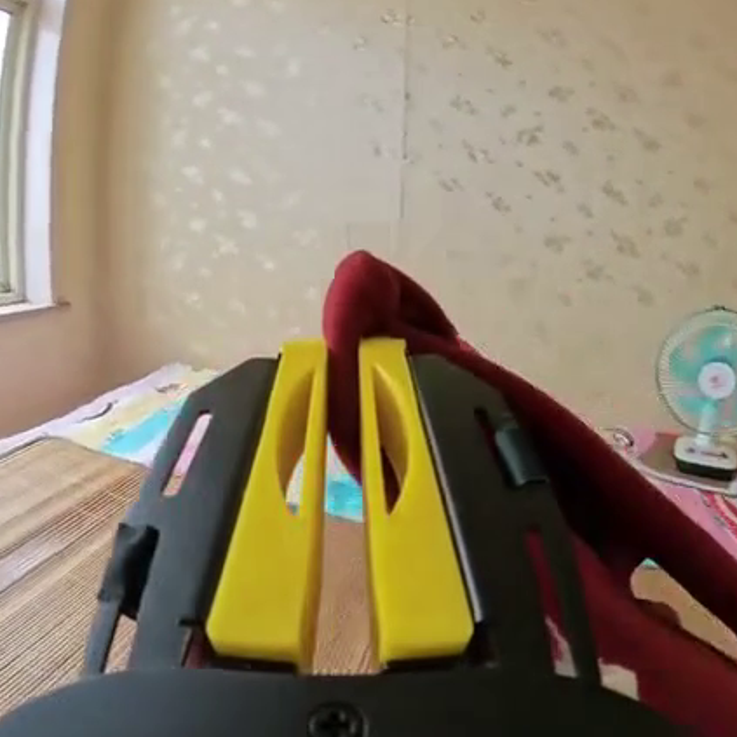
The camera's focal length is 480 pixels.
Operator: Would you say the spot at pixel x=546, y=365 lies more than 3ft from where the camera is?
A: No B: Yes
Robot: B
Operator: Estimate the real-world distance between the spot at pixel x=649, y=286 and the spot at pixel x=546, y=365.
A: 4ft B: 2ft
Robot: B
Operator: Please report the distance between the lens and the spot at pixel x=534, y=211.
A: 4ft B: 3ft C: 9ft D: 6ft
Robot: D
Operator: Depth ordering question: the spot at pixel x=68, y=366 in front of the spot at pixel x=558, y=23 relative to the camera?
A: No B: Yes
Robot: A
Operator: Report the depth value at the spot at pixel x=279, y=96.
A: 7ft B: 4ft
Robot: A
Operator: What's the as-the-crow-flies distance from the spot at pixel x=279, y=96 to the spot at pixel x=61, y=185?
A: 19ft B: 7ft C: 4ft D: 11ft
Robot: C
